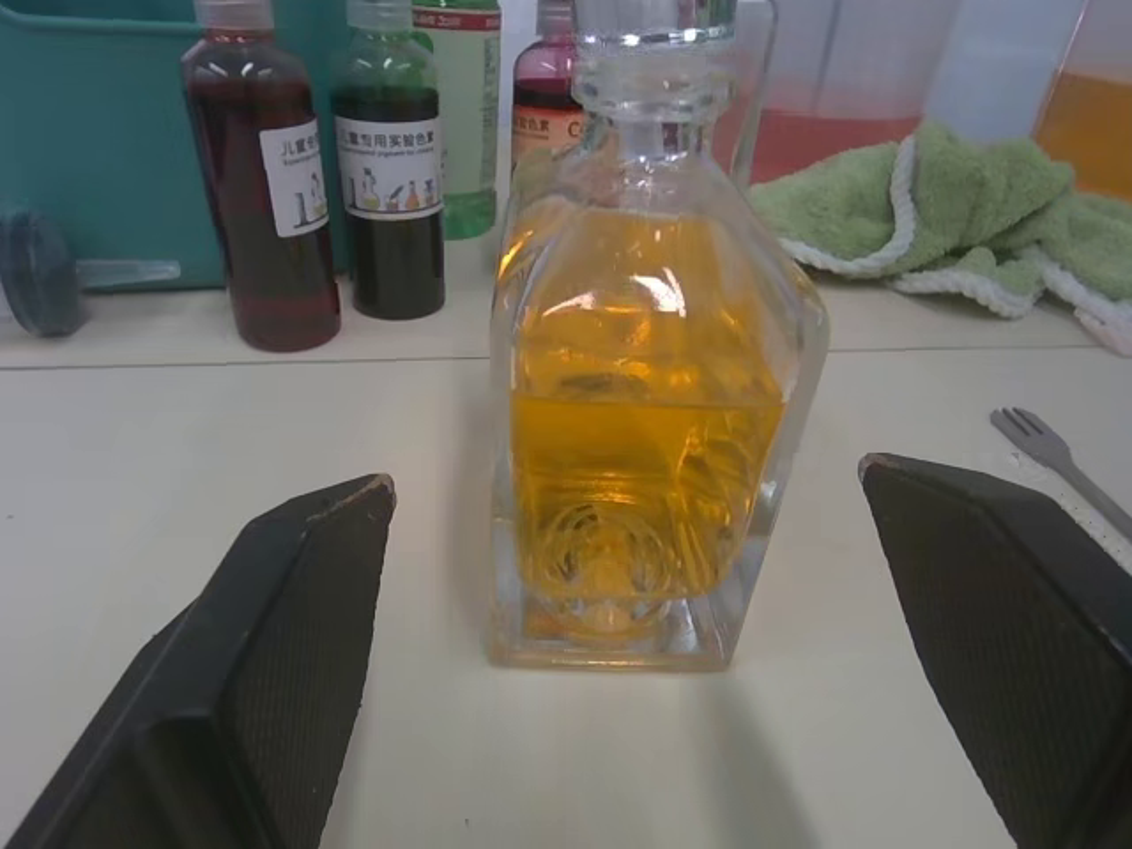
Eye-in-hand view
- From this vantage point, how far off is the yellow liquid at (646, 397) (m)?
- Approximately 0.114 m.
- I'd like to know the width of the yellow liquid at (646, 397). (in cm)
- I'd say 4.5 cm.
